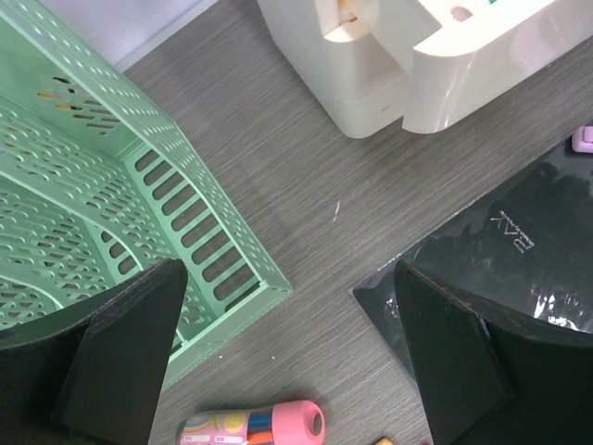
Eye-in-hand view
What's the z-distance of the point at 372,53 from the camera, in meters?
0.260

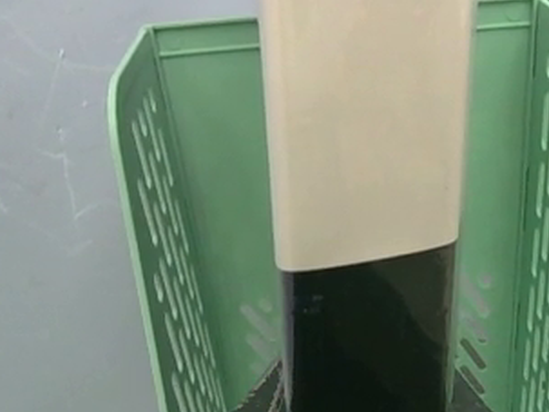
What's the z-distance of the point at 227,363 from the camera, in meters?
0.334

